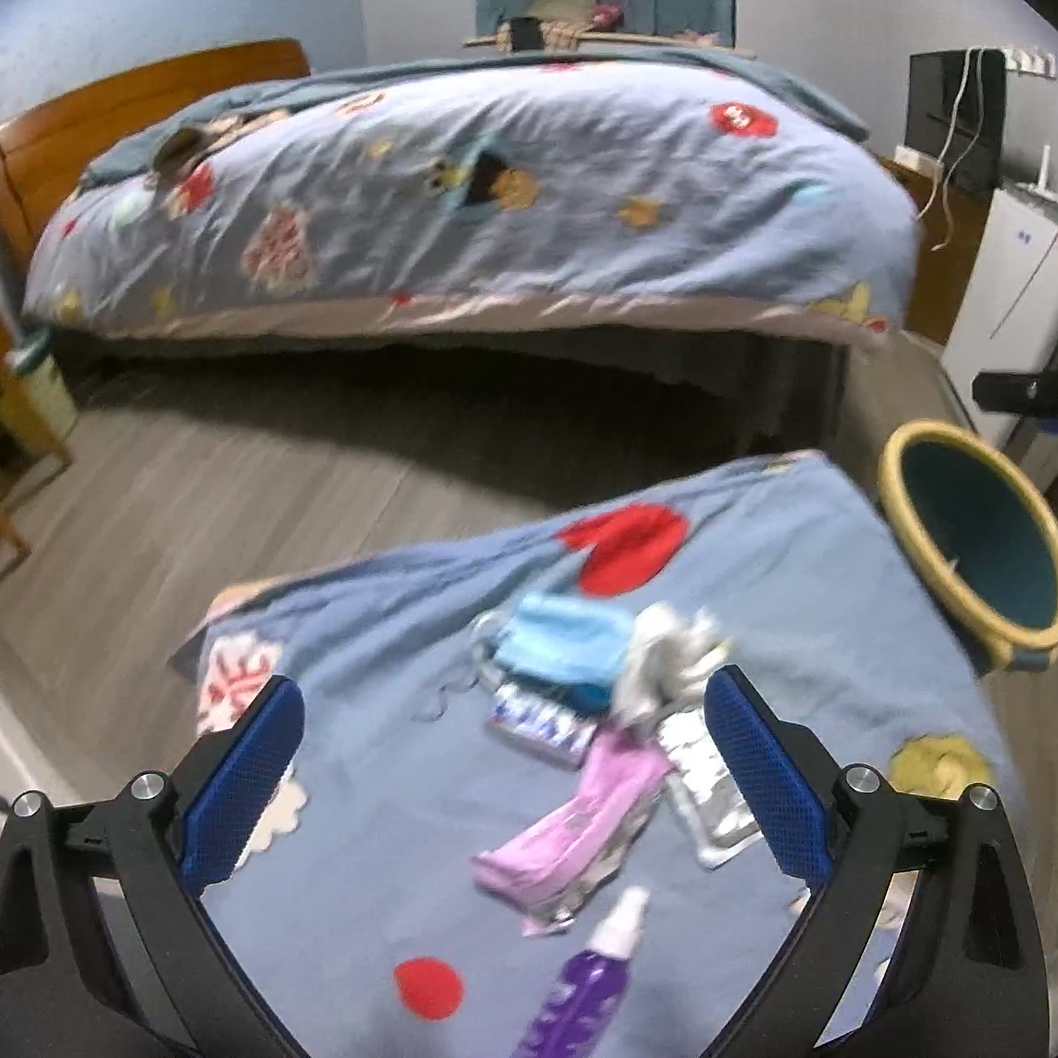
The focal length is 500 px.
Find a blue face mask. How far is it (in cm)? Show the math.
Position in the image: (557, 640)
Opposite edges: (548, 685), (575, 598)
Size in the image = sqrt((575 - 548)^2 + (685 - 598)^2) = 91 px
Actual size: about 5.1 cm
Depth = focal length * actual size / size in the image = 500 * 5.1 / 91 = 28.0 cm
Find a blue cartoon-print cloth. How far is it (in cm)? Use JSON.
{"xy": [784, 553], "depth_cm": 31.7}
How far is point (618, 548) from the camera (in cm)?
32.0
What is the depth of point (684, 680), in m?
0.25
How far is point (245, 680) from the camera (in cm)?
27.5
